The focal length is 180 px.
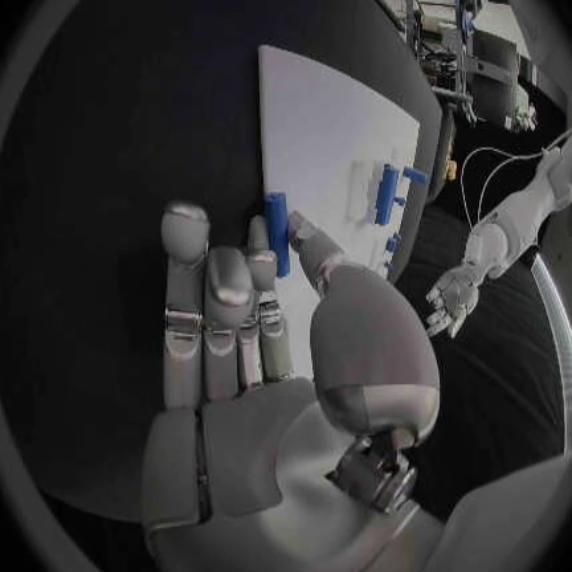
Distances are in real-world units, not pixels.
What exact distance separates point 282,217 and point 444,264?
1.955 meters

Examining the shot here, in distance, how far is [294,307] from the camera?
0.648ft

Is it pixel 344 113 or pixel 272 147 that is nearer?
pixel 272 147

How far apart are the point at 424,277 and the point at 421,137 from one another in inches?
50.08

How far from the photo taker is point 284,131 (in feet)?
0.347

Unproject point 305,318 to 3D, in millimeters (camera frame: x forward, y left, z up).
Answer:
(223, -24, -33)

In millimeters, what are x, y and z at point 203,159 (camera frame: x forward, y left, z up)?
(88, 49, 59)

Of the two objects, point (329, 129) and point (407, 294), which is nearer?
point (329, 129)

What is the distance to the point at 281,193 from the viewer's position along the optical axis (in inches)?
4.69

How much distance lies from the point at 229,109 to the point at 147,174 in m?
0.056

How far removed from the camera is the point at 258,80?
82 mm

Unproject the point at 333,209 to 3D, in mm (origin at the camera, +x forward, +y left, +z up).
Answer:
(174, -49, 64)

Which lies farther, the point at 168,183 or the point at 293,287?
the point at 293,287

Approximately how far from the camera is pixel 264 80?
0.081 metres

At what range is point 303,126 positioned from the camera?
11.3cm

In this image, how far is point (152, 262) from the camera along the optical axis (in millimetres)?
93

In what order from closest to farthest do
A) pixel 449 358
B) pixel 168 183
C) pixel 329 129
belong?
1. pixel 168 183
2. pixel 329 129
3. pixel 449 358

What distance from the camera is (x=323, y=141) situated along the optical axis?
5.11 inches

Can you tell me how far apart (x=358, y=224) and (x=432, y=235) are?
7.249ft

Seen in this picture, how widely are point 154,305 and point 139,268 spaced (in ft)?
0.079

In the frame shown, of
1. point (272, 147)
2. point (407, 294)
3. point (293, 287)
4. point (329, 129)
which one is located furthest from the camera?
point (407, 294)

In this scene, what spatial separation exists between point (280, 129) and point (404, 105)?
0.272 meters

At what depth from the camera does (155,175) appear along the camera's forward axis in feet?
0.245
